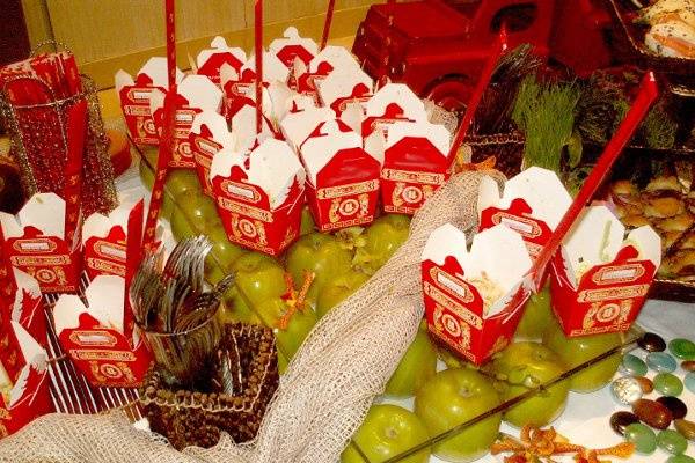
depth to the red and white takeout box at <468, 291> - 78.1 centimeters
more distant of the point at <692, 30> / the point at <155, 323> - The point at <692, 30>
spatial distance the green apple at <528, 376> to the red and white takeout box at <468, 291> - 9.2 centimeters
